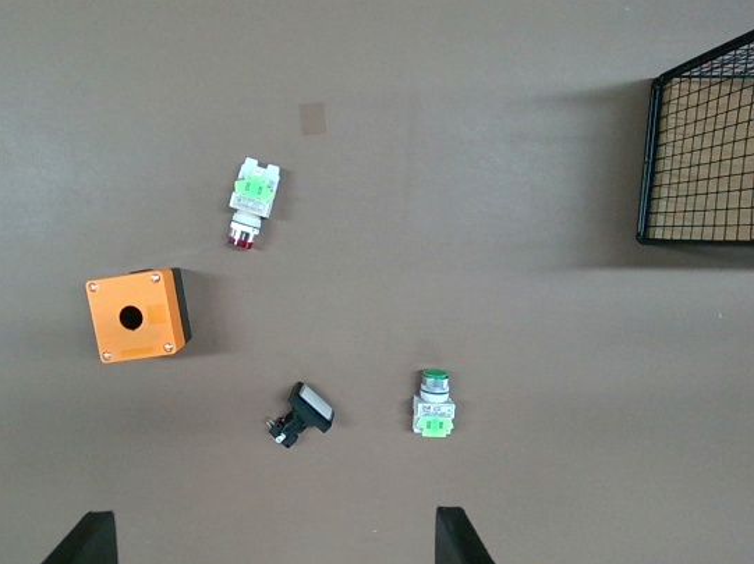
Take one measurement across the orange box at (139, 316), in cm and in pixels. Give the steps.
True span: about 7.7 cm
Edge pixels: (132, 274), (146, 357)
Span in pixels = sqrt((146 - 132)^2 + (357 - 274)^2) = 84 px
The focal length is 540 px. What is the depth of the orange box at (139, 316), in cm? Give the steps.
Distance = focal length * true span / span in pixels = 540 * 7.7 / 84 = 49.5 cm
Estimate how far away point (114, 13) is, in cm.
50.8
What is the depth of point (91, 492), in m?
0.583
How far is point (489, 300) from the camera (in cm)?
54.5
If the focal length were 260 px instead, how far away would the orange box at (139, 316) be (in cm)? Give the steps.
Distance = focal length * true span / span in pixels = 260 * 7.7 / 84 = 23.8 cm
